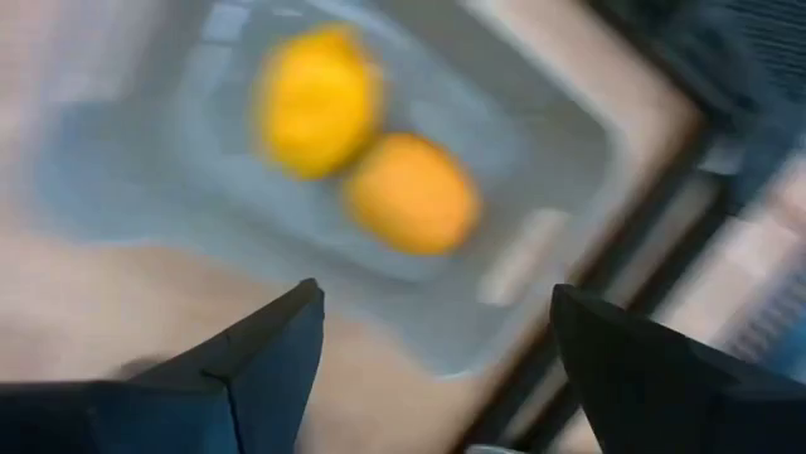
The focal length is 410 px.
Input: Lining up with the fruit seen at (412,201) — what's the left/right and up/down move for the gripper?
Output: left 8 mm and up 1 mm
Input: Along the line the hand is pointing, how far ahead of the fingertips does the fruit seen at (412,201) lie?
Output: about 85 mm
